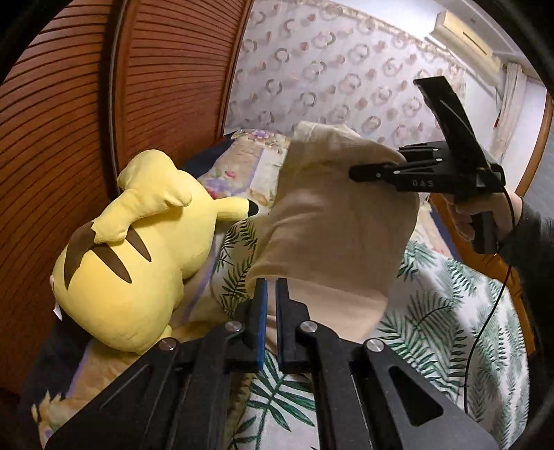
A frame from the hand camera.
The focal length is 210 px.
### The surface at <420, 327> from the surface at <126, 281>, distance?
around 14.5 inches

### Find out if the surface at <204, 226> is farther than 30 inches from the camera
no

### How far does the camera sit from the surface at <363, 62>?
around 48.7 inches

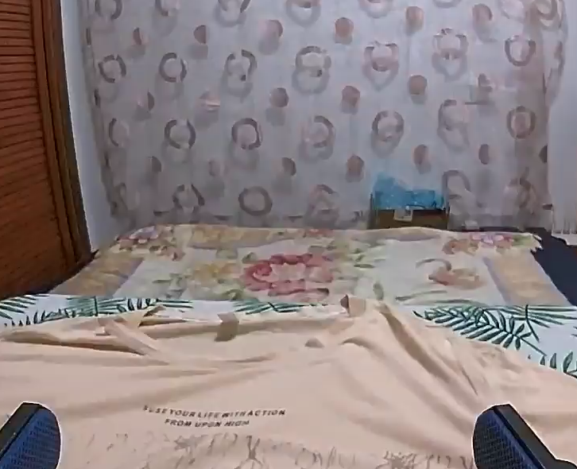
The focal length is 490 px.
### The surface at <424, 183> from the surface at <268, 443>, distance?
around 75.7 inches

### Find out if the surface at <28, 17> is farther than 90 inches from the camera
no

### How far does the camera sit from the surface at <44, 451>?
around 3.6 inches

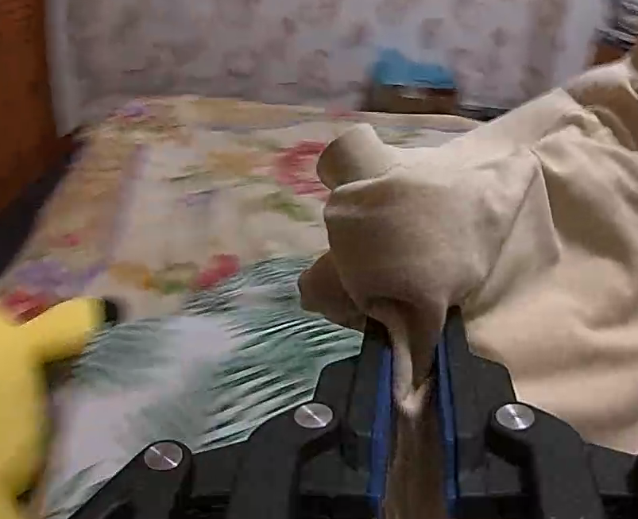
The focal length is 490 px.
### The surface at <633, 486> from the surface at <370, 100>, distance?
around 75.0 inches

### Find out if the surface at <59, 27> is farther than 130 inches from the camera
no

### How far does the camera sit from the surface at <451, 369>?
around 3.6 inches

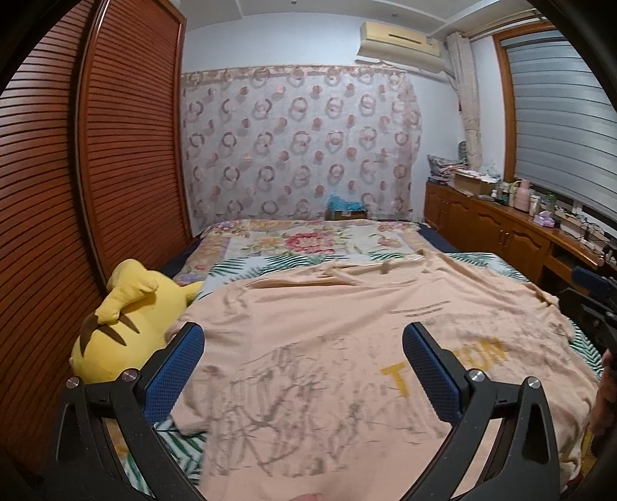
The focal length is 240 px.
### The surface at <390, 386> from the surface at <144, 279>, distance?
around 20.9 inches

### Find out if the surface at <444, 221> is farther than 40 inches from the camera
yes

### How far does the camera sit from the surface at <144, 279>?
around 18.4 inches

